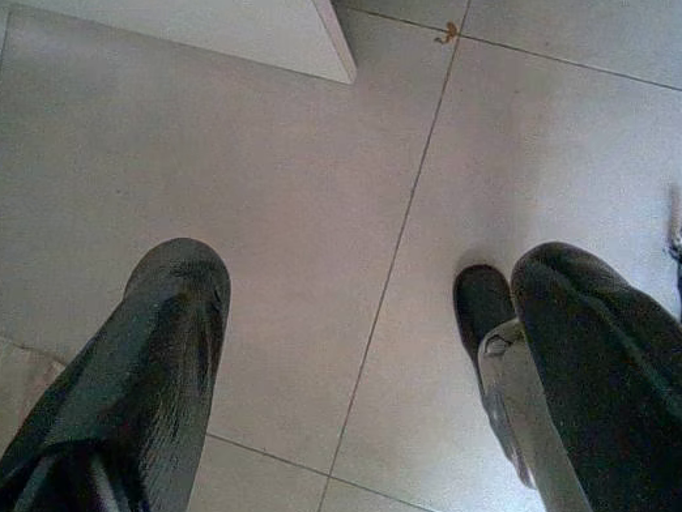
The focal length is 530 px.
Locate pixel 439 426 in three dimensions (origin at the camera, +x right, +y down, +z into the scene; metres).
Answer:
(0.120, 0.207, 0.654)

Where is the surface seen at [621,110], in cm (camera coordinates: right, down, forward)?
(31.4, -16.3, 58.7)

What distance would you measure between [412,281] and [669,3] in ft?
1.369

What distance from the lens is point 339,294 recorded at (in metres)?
0.655

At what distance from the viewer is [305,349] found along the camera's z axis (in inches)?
26.36

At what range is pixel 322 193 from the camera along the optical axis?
25.33 inches

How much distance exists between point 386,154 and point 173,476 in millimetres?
582

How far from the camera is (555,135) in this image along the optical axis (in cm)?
60.0

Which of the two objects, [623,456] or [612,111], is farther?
[612,111]

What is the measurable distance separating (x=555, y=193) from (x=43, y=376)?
70.8 cm

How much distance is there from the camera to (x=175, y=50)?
0.651m

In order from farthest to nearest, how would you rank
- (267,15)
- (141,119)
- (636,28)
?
(141,119) → (636,28) → (267,15)

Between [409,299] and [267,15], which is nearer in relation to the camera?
[267,15]

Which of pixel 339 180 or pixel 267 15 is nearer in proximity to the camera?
pixel 267 15

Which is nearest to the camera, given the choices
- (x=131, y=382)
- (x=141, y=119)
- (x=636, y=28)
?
(x=131, y=382)

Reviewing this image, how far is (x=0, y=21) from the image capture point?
0.687 meters

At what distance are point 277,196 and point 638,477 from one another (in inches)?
23.79

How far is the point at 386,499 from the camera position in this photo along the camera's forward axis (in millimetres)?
676

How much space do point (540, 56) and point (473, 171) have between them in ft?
0.485

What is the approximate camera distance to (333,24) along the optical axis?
1.526ft

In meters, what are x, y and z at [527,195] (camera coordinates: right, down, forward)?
(0.215, -0.070, 0.612)

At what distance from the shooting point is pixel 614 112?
589 mm

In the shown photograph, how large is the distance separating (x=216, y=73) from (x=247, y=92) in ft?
0.152
